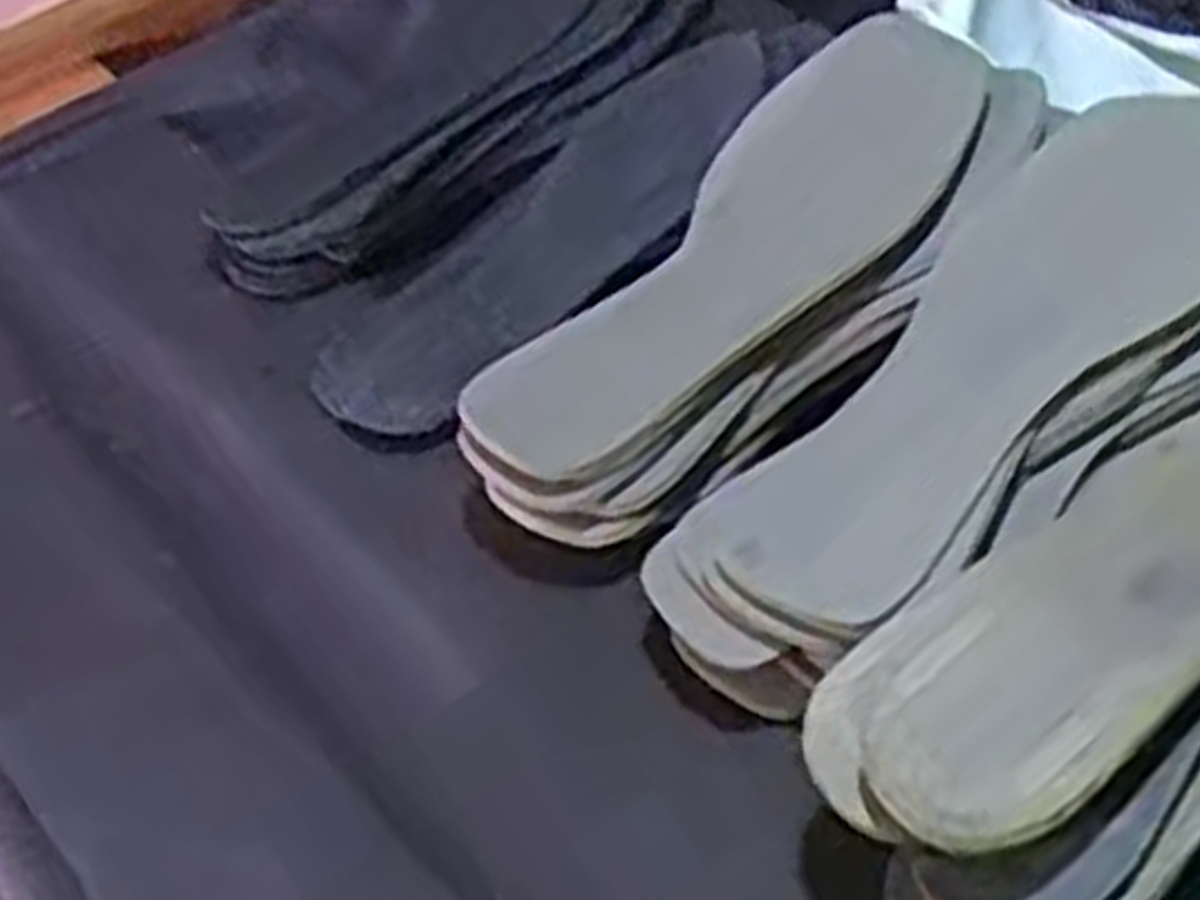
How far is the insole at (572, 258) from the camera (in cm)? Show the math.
Edge pixels: (342, 425), (778, 51)
Actual size ≈ 23.3 cm
Apparent size = √((778 − 342)² + (425 − 51)²) = 574 px
Focal length ≈ 1620 px
Distance = focal length × actual size ÷ apparent size = 1620 × 23.3 ÷ 574 = 65.8 cm
